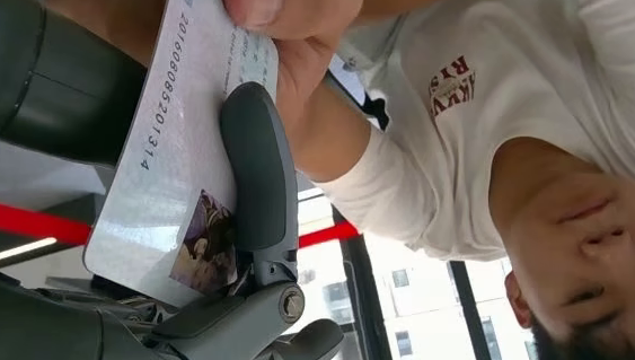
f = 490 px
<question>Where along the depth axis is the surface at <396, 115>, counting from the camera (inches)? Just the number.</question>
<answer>29.9</answer>
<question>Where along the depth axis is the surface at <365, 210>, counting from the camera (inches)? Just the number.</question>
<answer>27.9</answer>
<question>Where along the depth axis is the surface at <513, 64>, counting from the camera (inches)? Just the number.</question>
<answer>26.1</answer>
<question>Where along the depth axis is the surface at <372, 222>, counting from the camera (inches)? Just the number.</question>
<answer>28.5</answer>
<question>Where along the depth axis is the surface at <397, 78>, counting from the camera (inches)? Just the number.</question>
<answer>30.5</answer>
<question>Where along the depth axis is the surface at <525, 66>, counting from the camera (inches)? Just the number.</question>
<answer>25.8</answer>
